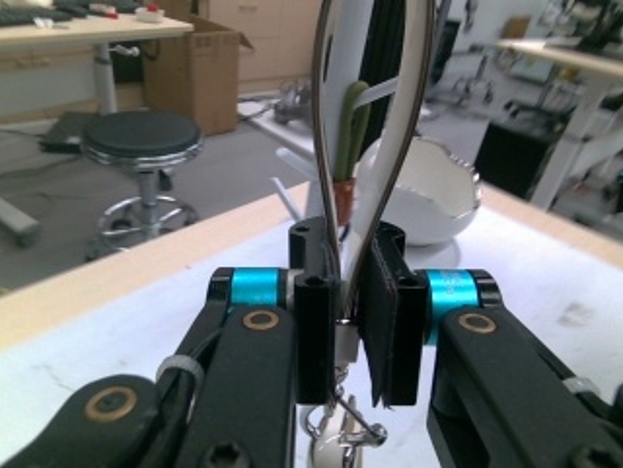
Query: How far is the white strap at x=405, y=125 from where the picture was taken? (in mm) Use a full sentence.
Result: Looking through the camera, the white strap at x=405, y=125 is about 82 millimeters away.
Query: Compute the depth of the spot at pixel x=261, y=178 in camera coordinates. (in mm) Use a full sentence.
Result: The camera is separated from the spot at pixel x=261, y=178 by 1945 millimeters.
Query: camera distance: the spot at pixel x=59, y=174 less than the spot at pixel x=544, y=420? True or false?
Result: false
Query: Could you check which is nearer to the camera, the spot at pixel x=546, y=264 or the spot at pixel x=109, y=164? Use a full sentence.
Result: For the spot at pixel x=546, y=264 versus the spot at pixel x=109, y=164, closer to the camera is the spot at pixel x=546, y=264.
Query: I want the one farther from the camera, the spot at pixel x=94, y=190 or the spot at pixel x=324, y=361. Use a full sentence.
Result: For the spot at pixel x=94, y=190 versus the spot at pixel x=324, y=361, the deeper object is the spot at pixel x=94, y=190.
